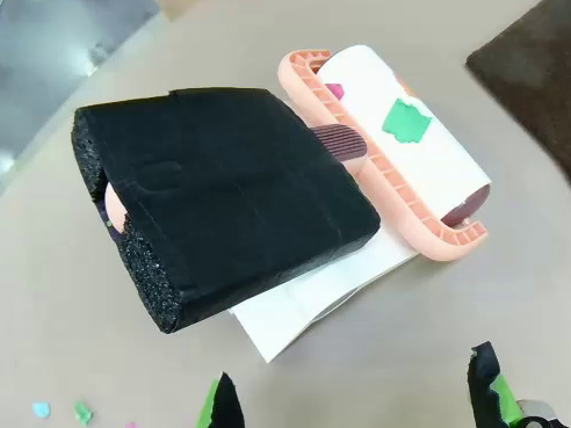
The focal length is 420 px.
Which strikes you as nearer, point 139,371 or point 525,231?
point 525,231

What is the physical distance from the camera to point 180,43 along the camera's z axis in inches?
12.09

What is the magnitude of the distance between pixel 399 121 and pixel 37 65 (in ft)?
4.95

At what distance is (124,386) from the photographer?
0.26 meters

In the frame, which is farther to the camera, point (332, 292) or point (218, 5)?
point (218, 5)

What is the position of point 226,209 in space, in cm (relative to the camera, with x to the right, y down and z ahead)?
(-1.7, -0.1, 12.3)

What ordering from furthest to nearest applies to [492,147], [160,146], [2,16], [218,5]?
[2,16], [218,5], [492,147], [160,146]

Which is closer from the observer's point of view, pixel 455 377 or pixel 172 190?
pixel 172 190

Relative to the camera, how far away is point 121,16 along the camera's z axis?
120.6 cm

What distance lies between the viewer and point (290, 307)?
0.20m

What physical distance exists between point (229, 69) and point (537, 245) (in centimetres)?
23.6

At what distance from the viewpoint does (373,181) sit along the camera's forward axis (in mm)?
186

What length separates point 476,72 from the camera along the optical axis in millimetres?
244

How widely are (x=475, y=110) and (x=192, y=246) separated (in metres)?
0.21

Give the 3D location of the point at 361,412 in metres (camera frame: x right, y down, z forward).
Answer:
(0.043, 0.114, 0.220)

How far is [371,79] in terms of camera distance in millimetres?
197

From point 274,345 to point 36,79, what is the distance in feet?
4.73

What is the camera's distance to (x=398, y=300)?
22.9cm

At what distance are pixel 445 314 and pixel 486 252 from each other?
0.143 feet

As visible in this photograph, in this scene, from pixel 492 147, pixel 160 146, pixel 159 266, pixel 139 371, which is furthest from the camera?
pixel 139 371

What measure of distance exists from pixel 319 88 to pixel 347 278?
9.4 centimetres

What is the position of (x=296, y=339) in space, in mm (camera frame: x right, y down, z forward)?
(6, 73, 237)

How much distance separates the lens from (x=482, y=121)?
0.784 feet
